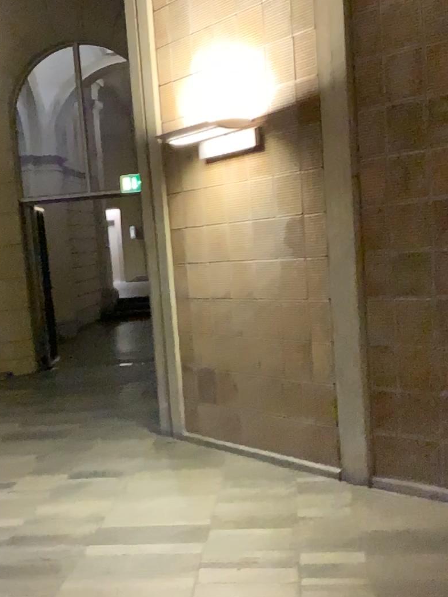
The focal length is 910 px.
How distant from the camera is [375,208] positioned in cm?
503

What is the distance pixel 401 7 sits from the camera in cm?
482

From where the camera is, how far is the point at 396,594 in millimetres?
3627

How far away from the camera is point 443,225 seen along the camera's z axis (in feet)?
15.6
